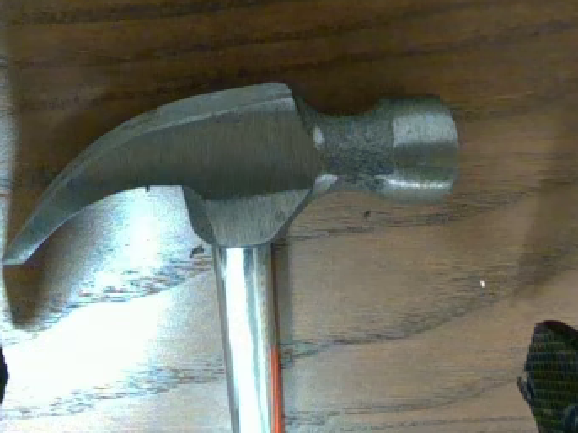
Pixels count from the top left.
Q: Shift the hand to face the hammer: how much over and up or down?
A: You'd go 0.0 inches to the left and 1.6 inches up.
